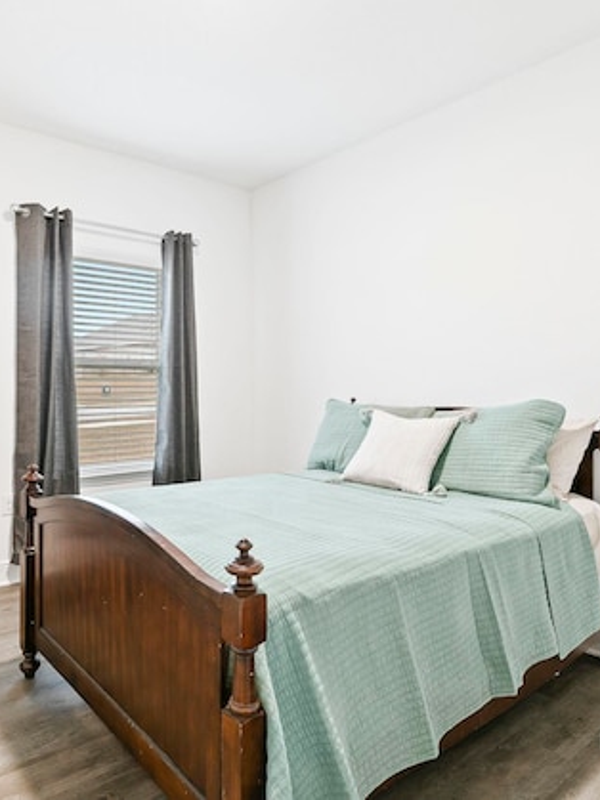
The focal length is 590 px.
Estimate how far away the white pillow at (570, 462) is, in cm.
245.1
